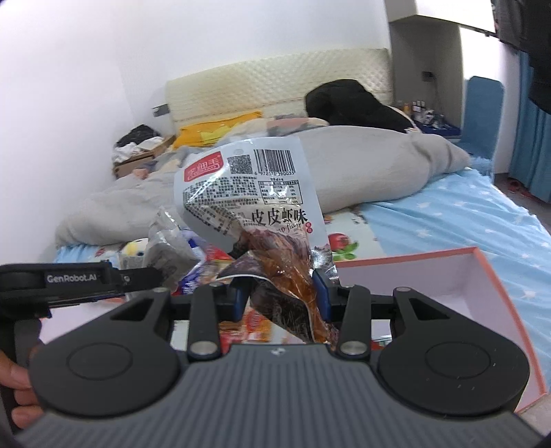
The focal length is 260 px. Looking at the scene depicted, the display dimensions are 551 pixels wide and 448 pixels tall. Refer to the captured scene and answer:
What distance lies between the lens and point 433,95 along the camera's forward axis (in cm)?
168.8

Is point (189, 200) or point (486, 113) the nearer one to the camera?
point (189, 200)

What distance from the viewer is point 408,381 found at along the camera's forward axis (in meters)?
0.04

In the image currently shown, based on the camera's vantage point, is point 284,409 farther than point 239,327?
No

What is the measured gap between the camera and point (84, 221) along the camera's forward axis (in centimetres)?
73.2

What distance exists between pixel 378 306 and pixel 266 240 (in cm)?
7.3

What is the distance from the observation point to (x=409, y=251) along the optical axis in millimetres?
533

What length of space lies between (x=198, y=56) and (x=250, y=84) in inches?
20.81

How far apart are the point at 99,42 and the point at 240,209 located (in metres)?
2.39

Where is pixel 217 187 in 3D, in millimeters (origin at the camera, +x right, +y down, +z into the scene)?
(-37, -15, 150)

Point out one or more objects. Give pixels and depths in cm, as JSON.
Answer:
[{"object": "shrimp-flavour snack packet", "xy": [255, 203], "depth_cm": 14.8}]

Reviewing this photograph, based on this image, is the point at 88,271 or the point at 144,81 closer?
the point at 88,271

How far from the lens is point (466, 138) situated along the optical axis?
4.664 feet

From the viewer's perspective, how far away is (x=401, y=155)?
0.75 m

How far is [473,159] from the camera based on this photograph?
1.22 m

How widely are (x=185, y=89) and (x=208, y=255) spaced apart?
173.2 cm

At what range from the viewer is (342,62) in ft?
5.44

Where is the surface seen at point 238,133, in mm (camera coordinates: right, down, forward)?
(-182, -354, 1096)
